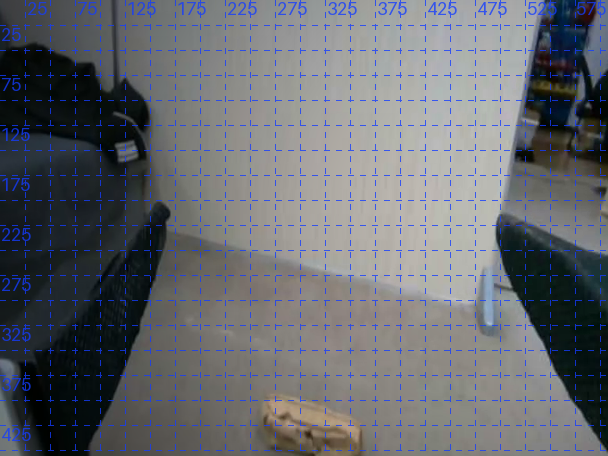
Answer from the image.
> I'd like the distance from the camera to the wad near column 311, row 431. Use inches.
Approximately 26.5 in
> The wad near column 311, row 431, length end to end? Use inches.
Approximately 7.2 in
